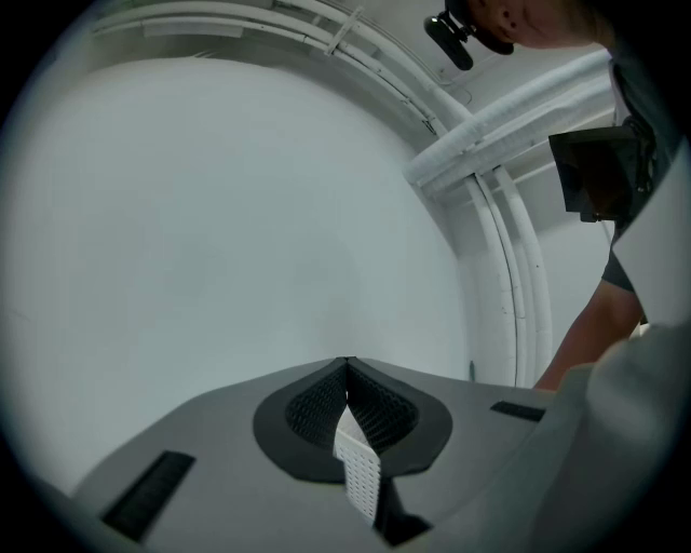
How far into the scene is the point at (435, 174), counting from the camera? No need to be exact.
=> 86 cm
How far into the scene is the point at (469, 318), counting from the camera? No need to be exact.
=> 96 cm
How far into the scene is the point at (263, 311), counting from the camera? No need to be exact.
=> 33 cm
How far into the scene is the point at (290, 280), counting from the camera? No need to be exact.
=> 38 cm
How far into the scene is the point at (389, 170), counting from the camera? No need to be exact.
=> 78 cm
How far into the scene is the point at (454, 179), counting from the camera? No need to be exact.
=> 82 cm
